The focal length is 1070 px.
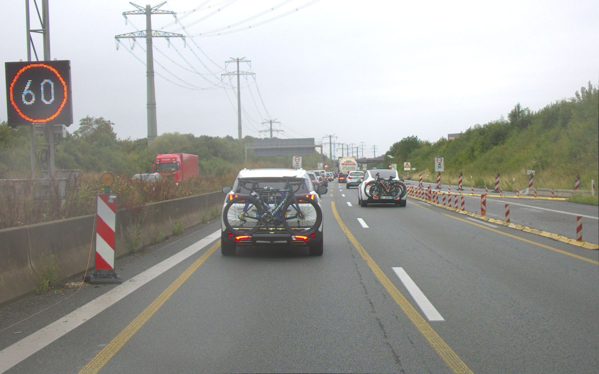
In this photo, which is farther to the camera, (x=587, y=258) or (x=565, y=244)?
(x=565, y=244)

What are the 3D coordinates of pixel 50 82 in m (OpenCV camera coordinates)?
(-4.29, -1.75, 18.57)

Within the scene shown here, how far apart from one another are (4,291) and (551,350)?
583 cm

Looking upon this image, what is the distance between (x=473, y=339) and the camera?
9697 millimetres

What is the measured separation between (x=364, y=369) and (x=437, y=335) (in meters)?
1.89

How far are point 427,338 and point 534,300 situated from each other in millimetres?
3276

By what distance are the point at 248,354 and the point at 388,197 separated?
34366 millimetres

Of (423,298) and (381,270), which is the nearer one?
(423,298)

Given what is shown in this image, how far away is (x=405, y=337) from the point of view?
988cm

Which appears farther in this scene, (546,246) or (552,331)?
(546,246)

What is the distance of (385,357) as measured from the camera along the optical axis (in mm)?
8767

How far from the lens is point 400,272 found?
16.0 metres

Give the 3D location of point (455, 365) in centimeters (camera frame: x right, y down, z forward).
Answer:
(124, 143, 843)

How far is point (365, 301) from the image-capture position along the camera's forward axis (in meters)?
12.7

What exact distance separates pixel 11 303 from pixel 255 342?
11.2ft

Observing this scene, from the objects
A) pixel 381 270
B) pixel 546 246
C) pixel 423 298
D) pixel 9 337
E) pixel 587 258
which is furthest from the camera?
pixel 546 246

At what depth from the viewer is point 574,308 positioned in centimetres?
1188

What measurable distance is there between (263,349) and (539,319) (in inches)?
131

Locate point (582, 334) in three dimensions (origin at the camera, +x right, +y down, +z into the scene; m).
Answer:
(2.70, 1.43, 10.14)

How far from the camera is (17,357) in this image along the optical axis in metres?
8.76

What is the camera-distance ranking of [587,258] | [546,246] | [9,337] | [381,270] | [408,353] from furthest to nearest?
[546,246] → [587,258] → [381,270] → [9,337] → [408,353]

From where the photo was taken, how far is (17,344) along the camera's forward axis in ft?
30.8

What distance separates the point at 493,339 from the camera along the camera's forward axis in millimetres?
9713
